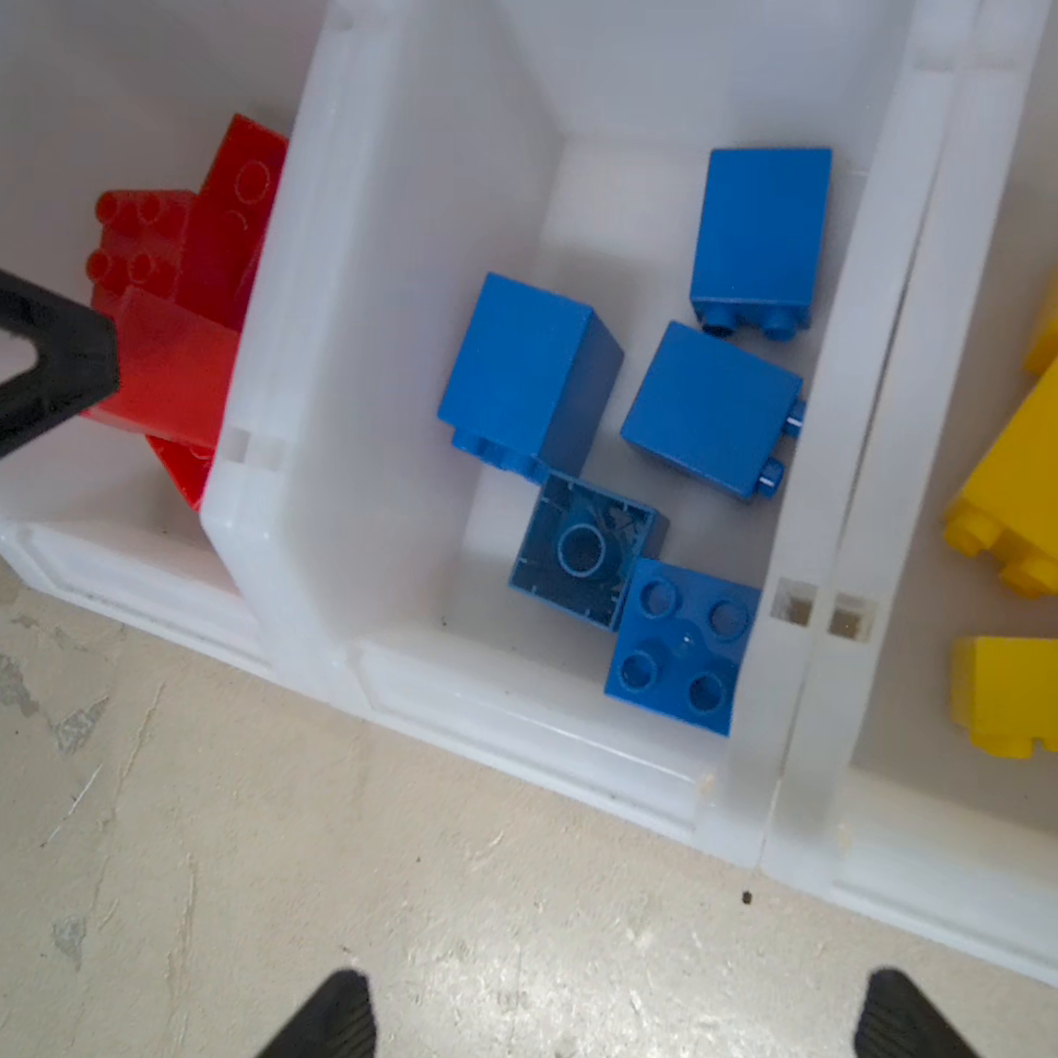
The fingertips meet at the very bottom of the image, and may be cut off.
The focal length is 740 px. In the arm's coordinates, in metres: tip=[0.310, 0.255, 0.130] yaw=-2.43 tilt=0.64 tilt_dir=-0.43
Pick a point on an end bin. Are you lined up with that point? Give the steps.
End bin: at (1056, 900)
Spot straight below the gripper: (732, 843)
Gap right in the picture ~ 0.069 m
Gap up in the picture ~ 0.002 m
Picture right, in the arm's axes = (cos(yaw), sin(yaw)) = (cos(-2.43), sin(-2.43)) = (-0.757, -0.653)
Picture up, in the arm's axes = (-sin(yaw), cos(yaw)) = (0.653, -0.757)
Move = gap right * picture right + gap up * picture up = 0.069 * (-0.757, -0.653) + 0.002 * (0.653, -0.757) = (-0.051, -0.047) m
New position = tip + move = (0.310, 0.255) + (-0.051, -0.047) = (0.259, 0.208) m
Length of the move = sqrt((-0.051)**2 + (-0.047)**2) = 0.069 m
Lined up (within 0.02 m)? 0.069 >= 0.02, so no
